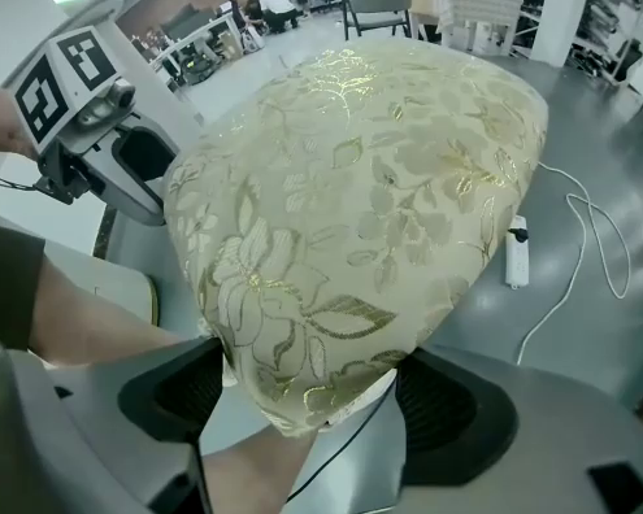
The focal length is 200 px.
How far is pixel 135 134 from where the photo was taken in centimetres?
12.9

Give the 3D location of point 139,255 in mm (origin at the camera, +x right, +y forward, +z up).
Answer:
(-863, 715, -1)

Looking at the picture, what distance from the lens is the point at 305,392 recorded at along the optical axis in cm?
7.0

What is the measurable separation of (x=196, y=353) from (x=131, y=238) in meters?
1.20

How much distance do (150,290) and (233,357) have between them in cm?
78.7

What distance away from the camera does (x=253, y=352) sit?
74 mm

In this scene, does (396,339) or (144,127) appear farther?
(144,127)

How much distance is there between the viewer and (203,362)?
0.06 metres

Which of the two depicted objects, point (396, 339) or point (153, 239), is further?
point (153, 239)

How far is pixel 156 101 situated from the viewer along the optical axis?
38.6cm

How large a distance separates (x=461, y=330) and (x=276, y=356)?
19.79 inches

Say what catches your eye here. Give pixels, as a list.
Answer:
- power strip [518, 249]
- cushion [368, 186]

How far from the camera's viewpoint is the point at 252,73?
1.76m

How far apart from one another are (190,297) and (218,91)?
2644mm

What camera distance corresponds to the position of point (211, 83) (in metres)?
1.97

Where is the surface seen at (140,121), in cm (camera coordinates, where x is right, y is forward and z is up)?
(-18.8, 12.9, 14.2)

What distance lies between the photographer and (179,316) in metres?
0.59
